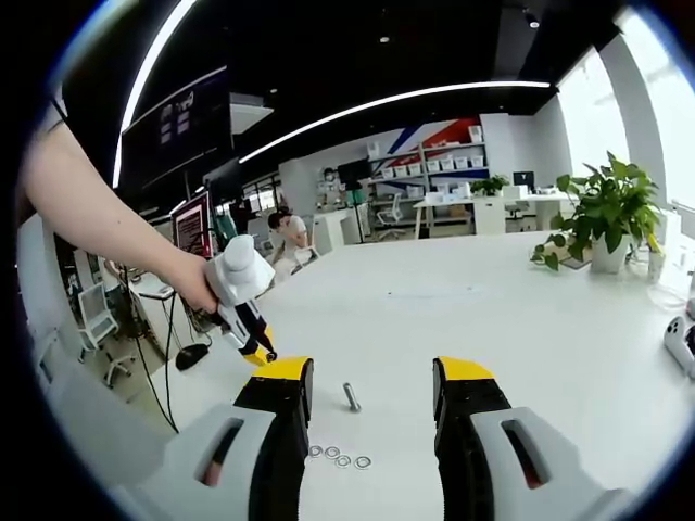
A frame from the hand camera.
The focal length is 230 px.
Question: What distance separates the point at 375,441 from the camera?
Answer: Around 0.228m.

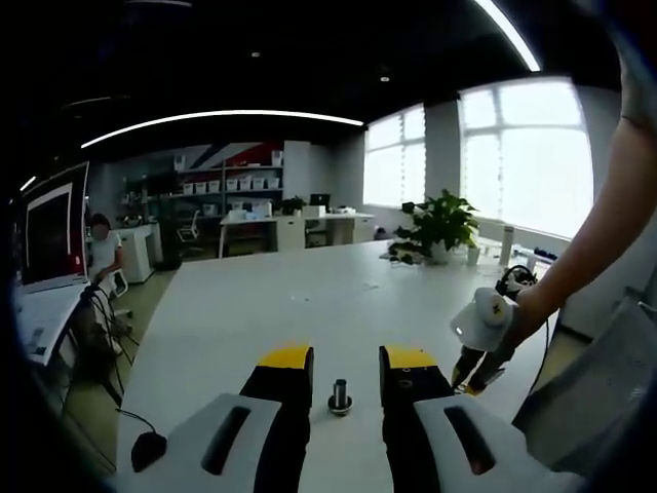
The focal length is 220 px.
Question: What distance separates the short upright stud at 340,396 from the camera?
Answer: Around 0.256m.

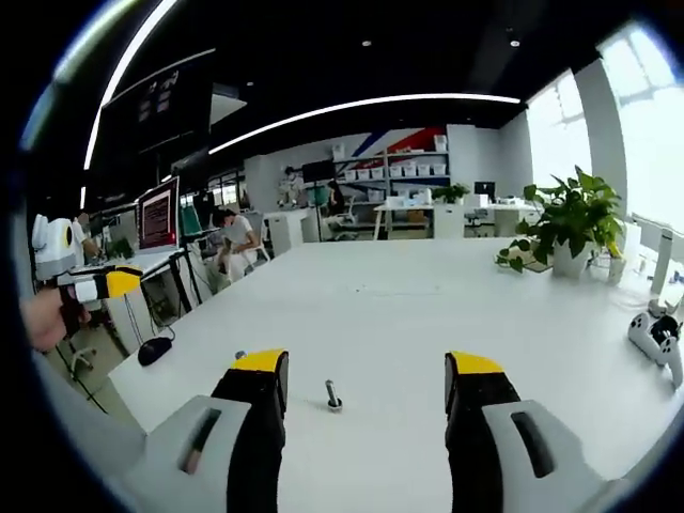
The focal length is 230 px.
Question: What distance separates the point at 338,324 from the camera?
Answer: Around 0.482m.

